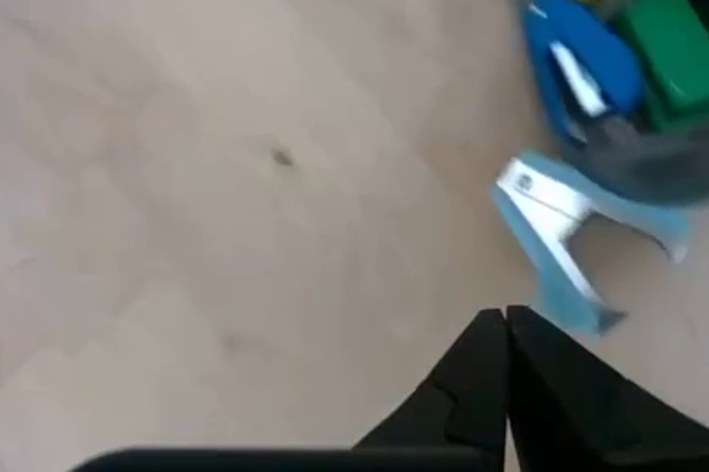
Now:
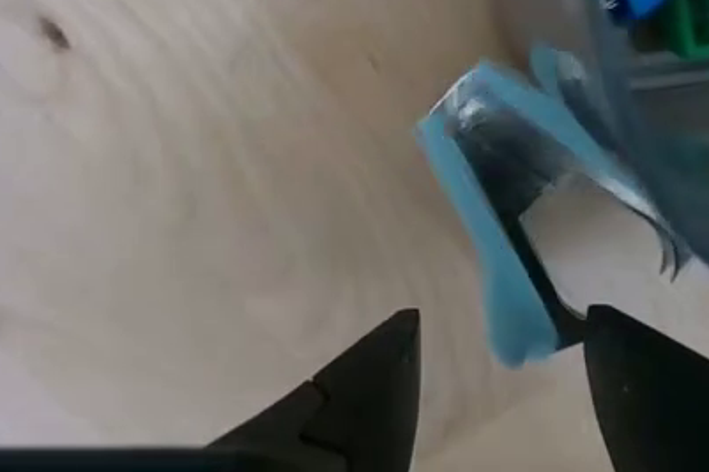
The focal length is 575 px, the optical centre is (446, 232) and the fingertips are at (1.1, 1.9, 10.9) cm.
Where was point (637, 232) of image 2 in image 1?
[648, 255]
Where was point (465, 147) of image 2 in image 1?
[521, 201]
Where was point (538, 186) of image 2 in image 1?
[573, 227]
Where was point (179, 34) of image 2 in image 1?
[352, 153]
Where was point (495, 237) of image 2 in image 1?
[547, 261]
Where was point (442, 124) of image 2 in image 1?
[505, 188]
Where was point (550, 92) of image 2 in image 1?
[573, 160]
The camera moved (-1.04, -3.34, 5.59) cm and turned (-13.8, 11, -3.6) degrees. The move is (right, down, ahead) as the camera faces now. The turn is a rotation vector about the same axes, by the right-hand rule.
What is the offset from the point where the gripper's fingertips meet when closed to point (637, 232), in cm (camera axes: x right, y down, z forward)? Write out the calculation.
Same point in image 1: (648, 255)
Lens distortion: small
With the camera's turn undone = (648, 255) rotated by (13.8, -11, 3.6) degrees = (535, 126)
Shift in y = 126 - 232 = -106 px
Pixels from centre = 126 - 232 = -106 px
Depth = (focal length · move down - pixels from centre · move ahead) / shift = (575 · (-3.34) - (-106) · 5.59) / (-106) = (-1920.5 - (-592.54)) / (-106) = -1327.96 / (-106) = 12.5 cm
Right of the camera = (x - centre x) · depth / focal length = (637 - 446) · 12.5 / 575 = 4.2 cm
Down from the camera = (y - centre y) · depth / focal length = (232 - 232) · 12.5 / 575 = 0.0 cm
From the fingertips = (right, down, depth) - fingertips = (4.2, 0.0, 12.5) - (1.1, 1.9, 10.9) = (3.1, -1.9, 1.6) cm
Would closing now pinch that exact spot? no
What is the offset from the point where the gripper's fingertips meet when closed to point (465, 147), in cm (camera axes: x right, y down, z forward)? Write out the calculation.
Same point in image 1: (521, 201)
Lens distortion: small
With the camera's turn undone = (521, 201) rotated by (13.8, -11, 3.6) degrees = (417, 59)
Shift in y = 59 - 147 = -88 px
Pixels from centre = 59 - 232 = -173 px
Depth = (focal length · move down - pixels from centre · move ahead) / shift = (575 · (-3.34) - (-173) · 5.59) / (-88) = (-1920.5 - (-967.07)) / (-88) = -953.43 / (-88) = 10.8 cm
Right of the camera = (x - centre x) · depth / focal length = (465 - 446) · 10.8 / 575 = 0.4 cm
Down from the camera = (y - centre y) · depth / focal length = (147 - 232) · 10.8 / 575 = -1.6 cm
From the fingertips = (right, down, depth) - fingertips = (0.4, -1.6, 10.8) - (1.1, 1.9, 10.9) = (-0.7, -3.5, -0.1) cm
Would closing now pinch that exact spot? no
